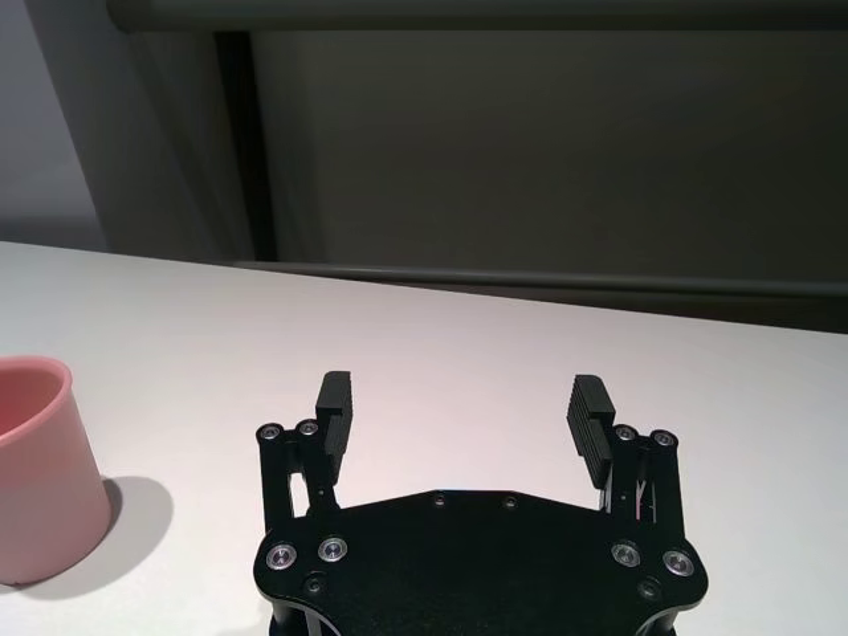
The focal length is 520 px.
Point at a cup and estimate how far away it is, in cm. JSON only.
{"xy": [40, 476], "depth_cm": 20.4}
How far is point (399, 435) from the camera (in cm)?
30.6
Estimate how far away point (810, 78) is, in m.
0.738
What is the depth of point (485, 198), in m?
0.888
